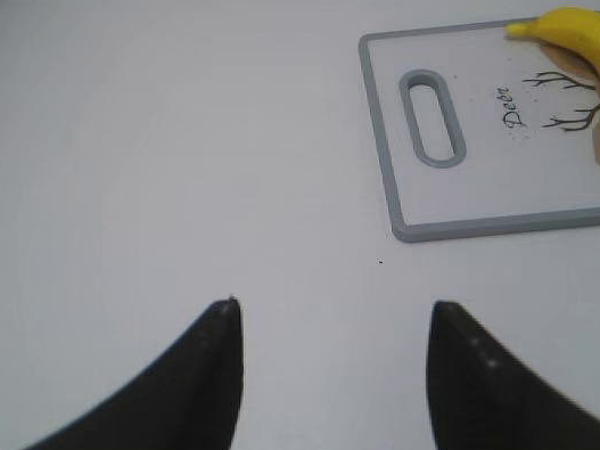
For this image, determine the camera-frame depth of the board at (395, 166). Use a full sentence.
The distance from the camera to the board at (395, 166) is 42.5 cm.
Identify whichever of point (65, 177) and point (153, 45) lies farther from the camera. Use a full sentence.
Comparing how far point (65, 177) and point (153, 45) are from the camera, the farther is point (153, 45).
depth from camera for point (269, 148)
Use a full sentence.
The depth of point (269, 148) is 45.3 cm.
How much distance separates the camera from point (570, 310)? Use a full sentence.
Looking through the camera, point (570, 310) is about 35.4 cm away.
